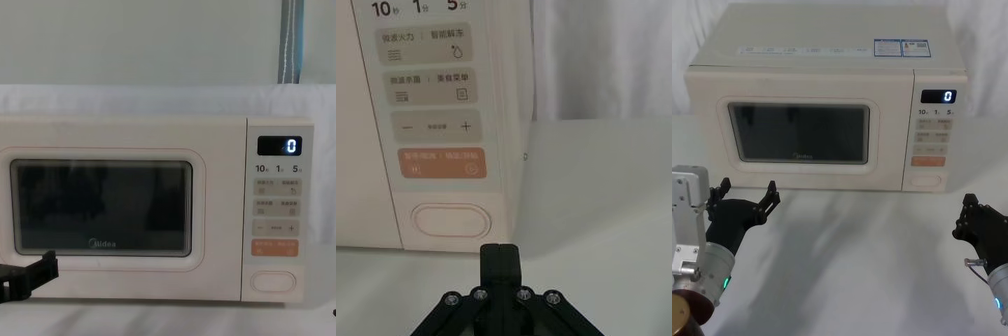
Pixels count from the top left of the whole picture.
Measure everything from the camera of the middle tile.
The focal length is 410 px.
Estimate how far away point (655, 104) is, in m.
0.581
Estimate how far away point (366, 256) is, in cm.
32.2
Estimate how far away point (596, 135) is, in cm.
48.3
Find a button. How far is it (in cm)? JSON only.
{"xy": [450, 220], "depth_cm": 28.8}
